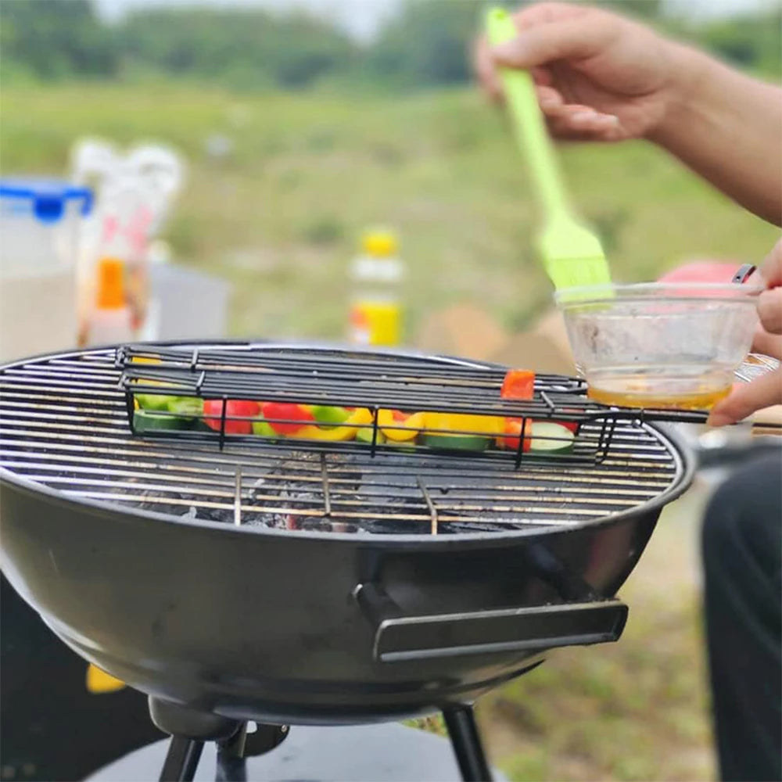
Teleop here, how wide is the plastic bottle with yellow label located at (377, 292) so I can set the jaws in centimetres? Just the number.
Answer:
6.6
How long is it, the glass bowl located at (659, 340) in centimetres? Just the number.
Answer:
10.1
Length of the cucumber slice located at (455, 442) in centimetres? Just the number.
Answer:
4.2
Let me know the depth of the cucumber slice located at (455, 442). (in centimetres) Just the number.
Answer:
91.9
Which has the larger depth value, the plastic bottle with yellow label located at (377, 292) or the glass bowl located at (659, 340)?
Answer:
plastic bottle with yellow label
